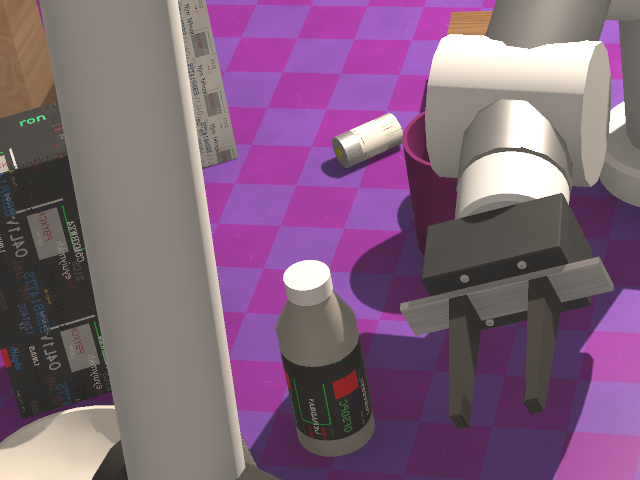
How far back from the lens is point (x=461, y=384)?
118 cm

How far back from the lens is the bottle at (x=323, y=363)?
141 cm

How far apart, point to point, are the bottle at (x=323, y=363) and the battery at (x=367, y=140)?
33 cm

How far from the camera would you say the battery at (x=367, y=140) is?
169 cm

distance camera point (x=316, y=293)
139 cm

Please report the distance between the lens and point (x=623, y=157).
161 cm

What's the distance from my viewpoint to point (x=191, y=246)?
106 cm

Tell me: point (x=330, y=312) or point (x=198, y=67), which is nearer the camera?
point (x=330, y=312)

